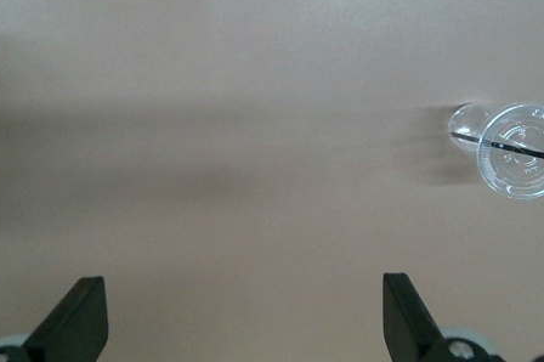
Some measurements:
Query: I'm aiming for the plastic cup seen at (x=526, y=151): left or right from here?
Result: Right
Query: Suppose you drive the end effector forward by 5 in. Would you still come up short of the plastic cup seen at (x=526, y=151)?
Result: Yes
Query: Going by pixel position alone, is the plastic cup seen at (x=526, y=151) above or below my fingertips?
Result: Above
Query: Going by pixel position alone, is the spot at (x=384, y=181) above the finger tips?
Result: Yes
